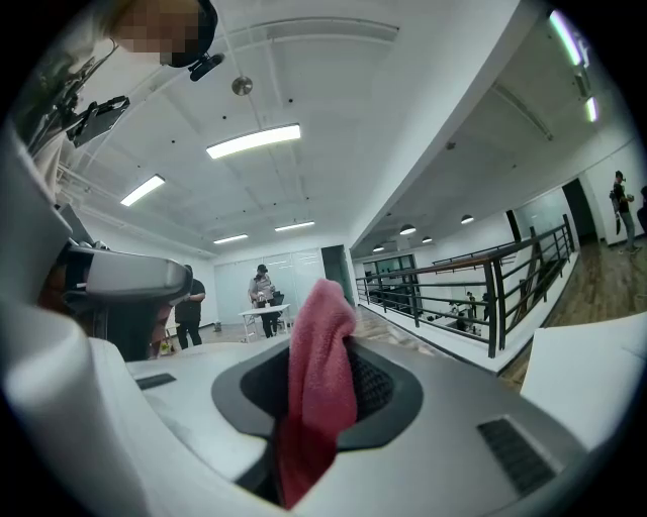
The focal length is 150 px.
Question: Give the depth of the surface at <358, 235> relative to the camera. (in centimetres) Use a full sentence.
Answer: Seen from the camera, the surface at <358, 235> lies at a depth of 422.9 centimetres.

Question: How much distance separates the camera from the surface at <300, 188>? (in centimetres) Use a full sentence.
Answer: Along the camera's viewing axis, the surface at <300, 188> is 396.9 centimetres out.

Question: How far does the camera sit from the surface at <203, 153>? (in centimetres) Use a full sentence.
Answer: Measured from the camera, the surface at <203, 153> is 212.3 centimetres away.

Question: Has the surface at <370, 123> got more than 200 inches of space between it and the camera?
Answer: No.

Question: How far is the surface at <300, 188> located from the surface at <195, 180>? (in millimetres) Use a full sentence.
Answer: The direct distance between the surface at <300, 188> and the surface at <195, 180> works out to 2651 millimetres.

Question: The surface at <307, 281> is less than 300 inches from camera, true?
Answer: Yes.

